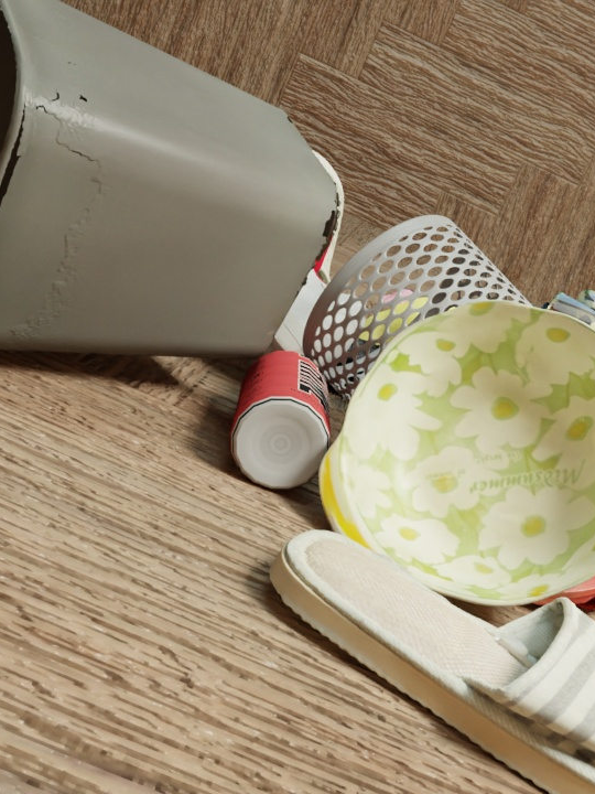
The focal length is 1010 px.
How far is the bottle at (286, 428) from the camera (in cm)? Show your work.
Opposite edges: (280, 350), (280, 490)
Real size ≈ 9.7 cm
Size in the image = 490 − 350 = 140 px
Distance from the camera = focal length × real size ÷ size in the image = 1010 × 9.7 ÷ 140 = 70.0 cm
